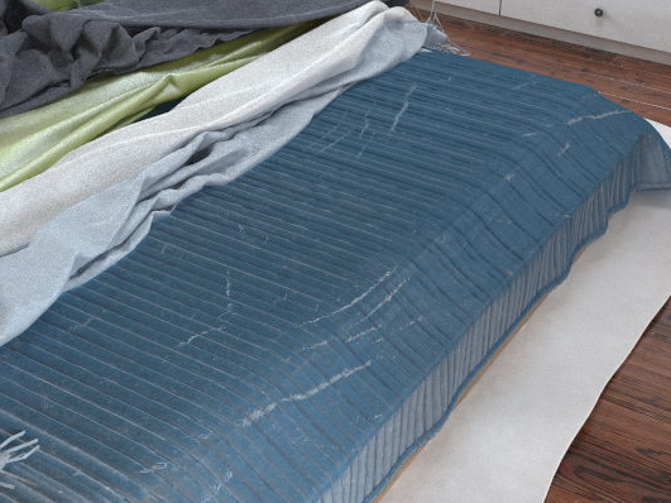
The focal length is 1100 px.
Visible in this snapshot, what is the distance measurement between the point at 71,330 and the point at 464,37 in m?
2.42

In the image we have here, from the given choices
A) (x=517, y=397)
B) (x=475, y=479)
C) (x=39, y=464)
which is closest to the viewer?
(x=39, y=464)

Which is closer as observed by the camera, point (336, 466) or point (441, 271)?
point (336, 466)

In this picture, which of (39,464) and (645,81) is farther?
(645,81)

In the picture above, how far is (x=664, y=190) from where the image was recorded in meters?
2.91

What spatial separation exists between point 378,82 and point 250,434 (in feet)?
4.26

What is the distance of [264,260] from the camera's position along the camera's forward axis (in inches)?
80.4

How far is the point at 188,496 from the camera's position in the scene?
159 centimetres

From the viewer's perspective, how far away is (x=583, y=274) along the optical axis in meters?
2.53

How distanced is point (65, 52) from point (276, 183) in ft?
2.00

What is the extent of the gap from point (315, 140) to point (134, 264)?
1.97ft

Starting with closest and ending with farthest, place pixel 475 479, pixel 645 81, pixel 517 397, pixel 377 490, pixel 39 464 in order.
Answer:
pixel 39 464 → pixel 377 490 → pixel 475 479 → pixel 517 397 → pixel 645 81

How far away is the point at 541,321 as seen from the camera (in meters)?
2.38

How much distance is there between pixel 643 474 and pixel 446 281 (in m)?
0.49

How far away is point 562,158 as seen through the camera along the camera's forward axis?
2.52m

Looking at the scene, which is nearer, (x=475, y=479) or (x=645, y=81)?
(x=475, y=479)

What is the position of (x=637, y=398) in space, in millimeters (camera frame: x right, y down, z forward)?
(592, 287, 2197)

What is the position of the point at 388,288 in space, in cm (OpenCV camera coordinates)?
(10, 6, 200)

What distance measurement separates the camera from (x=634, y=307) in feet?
7.97

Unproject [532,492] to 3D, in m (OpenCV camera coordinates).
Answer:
(0.34, 0.41, 1.97)

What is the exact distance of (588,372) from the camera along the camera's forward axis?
7.37ft

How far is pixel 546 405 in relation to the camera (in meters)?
2.14

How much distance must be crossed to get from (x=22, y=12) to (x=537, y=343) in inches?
56.4
